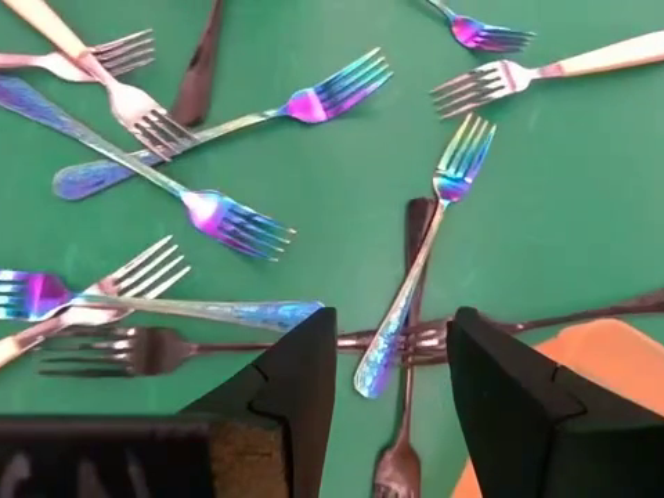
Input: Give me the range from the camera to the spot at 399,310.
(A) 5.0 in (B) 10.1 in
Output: B
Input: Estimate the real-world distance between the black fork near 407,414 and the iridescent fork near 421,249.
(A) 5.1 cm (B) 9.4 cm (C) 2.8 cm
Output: B
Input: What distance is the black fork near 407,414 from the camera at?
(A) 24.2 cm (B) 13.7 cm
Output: A
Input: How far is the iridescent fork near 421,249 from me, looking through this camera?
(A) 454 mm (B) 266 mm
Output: B
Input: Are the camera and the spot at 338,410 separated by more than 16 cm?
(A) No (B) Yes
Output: B
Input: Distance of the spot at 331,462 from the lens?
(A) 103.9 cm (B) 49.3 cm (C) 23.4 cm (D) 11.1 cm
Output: C
